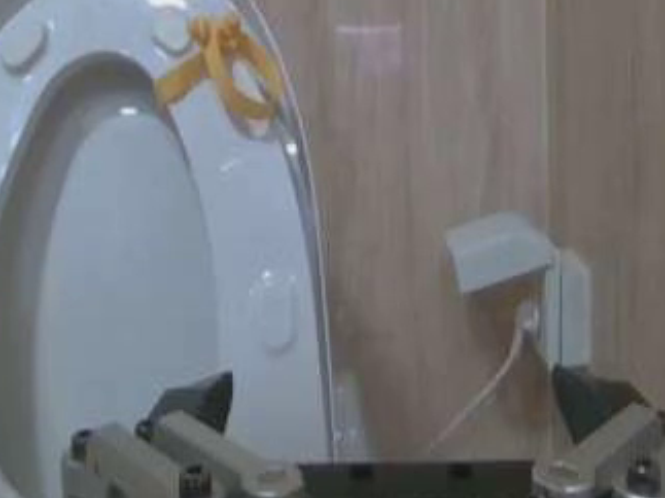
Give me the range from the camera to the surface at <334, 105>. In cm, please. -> The depth is 87 cm.
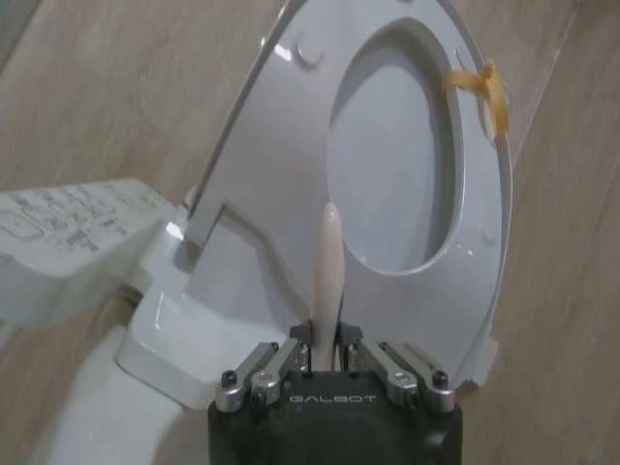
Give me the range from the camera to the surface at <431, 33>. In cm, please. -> The depth is 49 cm.
